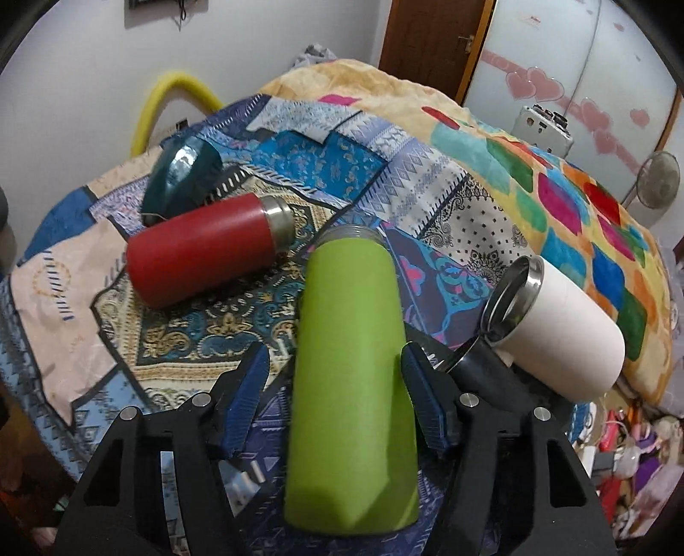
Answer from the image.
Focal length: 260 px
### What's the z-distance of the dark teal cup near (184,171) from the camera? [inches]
about 7.8 inches

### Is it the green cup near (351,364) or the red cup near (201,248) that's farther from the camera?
the red cup

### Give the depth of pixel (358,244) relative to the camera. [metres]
about 0.159 metres

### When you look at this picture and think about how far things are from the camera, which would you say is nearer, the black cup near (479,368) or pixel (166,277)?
the black cup near (479,368)

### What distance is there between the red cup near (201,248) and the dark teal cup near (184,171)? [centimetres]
about 10.2 centimetres

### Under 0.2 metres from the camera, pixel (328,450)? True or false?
true

